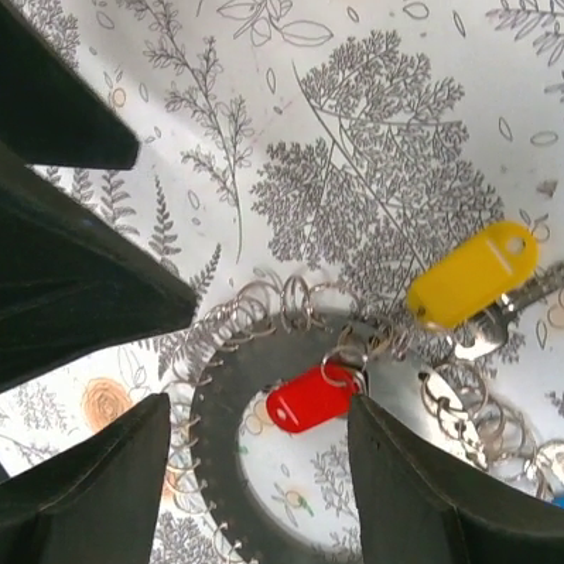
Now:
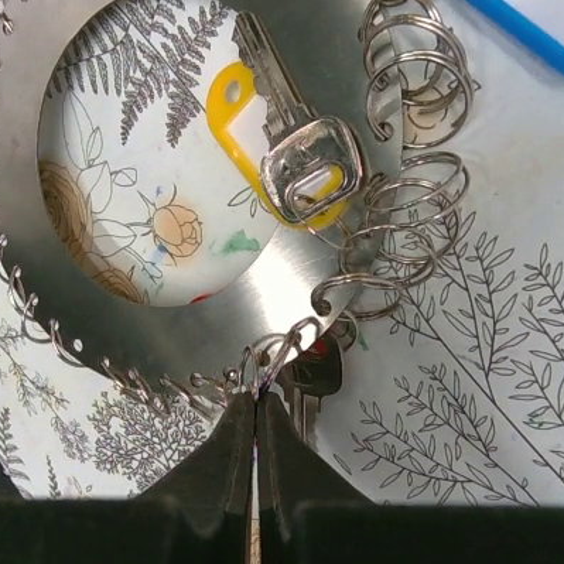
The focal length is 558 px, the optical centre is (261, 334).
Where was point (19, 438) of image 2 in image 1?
hidden
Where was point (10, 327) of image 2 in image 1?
hidden
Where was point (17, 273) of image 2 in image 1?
hidden
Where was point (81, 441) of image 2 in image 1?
hidden
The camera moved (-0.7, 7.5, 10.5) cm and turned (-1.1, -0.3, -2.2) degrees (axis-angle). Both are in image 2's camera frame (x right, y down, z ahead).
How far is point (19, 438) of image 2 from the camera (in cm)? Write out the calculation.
Same point in image 1: hidden, so can't triangulate
Estimated depth ≈ 24.2 cm
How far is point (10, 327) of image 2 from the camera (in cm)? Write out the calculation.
Same point in image 1: hidden, so can't triangulate
Estimated depth ≈ 22.5 cm
